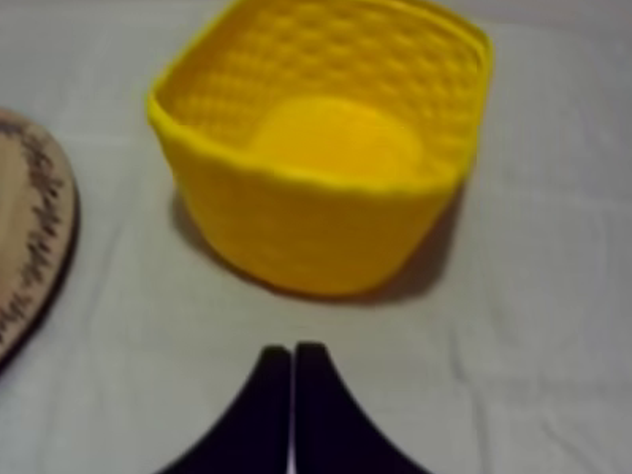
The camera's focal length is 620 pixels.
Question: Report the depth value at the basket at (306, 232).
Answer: approx. 31.9 cm

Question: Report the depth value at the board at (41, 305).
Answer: approx. 34.0 cm

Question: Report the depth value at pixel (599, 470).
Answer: approx. 30.5 cm

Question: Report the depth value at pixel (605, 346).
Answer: approx. 36.2 cm

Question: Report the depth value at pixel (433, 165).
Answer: approx. 42.7 cm

